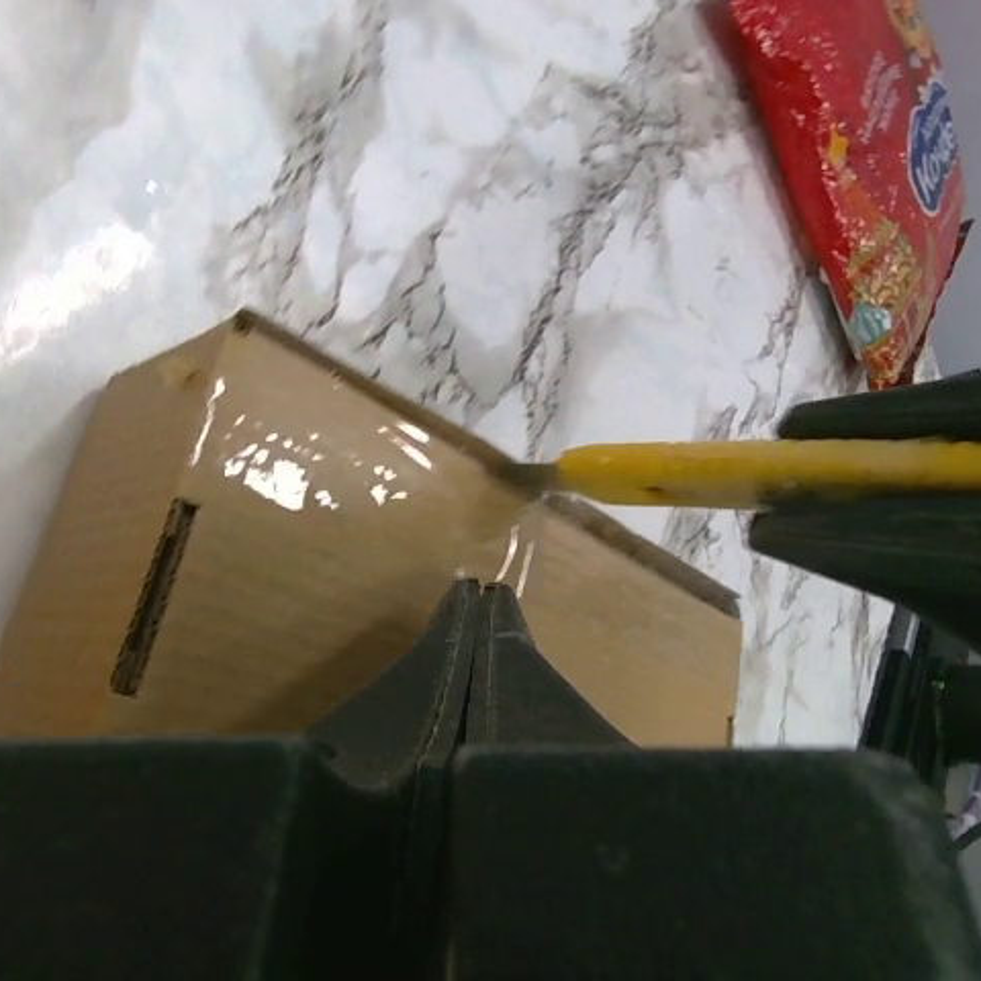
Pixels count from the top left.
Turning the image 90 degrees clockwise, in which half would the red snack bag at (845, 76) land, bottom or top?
bottom
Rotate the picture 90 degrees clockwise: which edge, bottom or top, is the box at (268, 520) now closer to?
top
